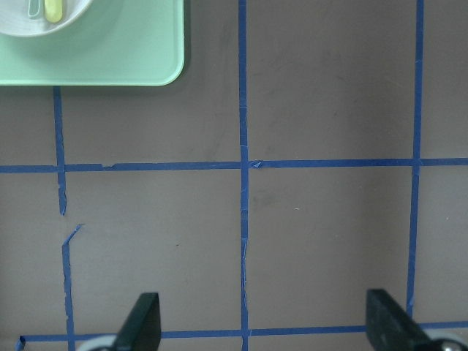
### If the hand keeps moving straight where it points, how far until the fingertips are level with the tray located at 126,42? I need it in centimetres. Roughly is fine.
~30 cm.

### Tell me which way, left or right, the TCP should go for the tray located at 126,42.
Left.

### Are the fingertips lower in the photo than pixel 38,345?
No.

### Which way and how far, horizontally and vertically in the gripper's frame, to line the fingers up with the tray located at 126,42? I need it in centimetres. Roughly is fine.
16 cm to the left and 20 cm up.

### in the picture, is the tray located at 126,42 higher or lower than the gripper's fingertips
Higher.

